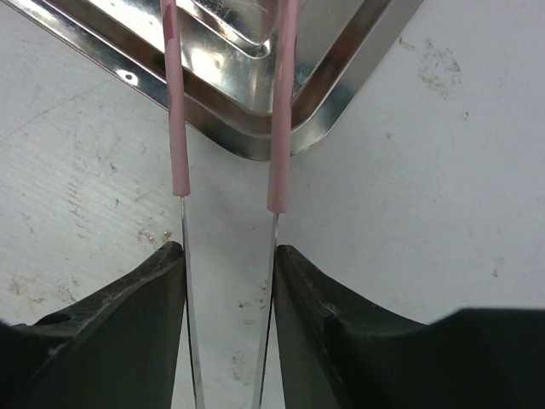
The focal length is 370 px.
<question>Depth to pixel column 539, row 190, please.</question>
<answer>It's 8.3 inches away.</answer>
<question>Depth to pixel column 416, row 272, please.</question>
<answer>It's 8.4 inches away.</answer>
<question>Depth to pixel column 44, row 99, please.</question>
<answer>It's 6.3 inches away.</answer>
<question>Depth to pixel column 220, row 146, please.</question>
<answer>It's 7.0 inches away.</answer>
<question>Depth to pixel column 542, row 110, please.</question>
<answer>It's 7.8 inches away.</answer>
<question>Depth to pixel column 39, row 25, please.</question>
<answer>It's 5.8 inches away.</answer>
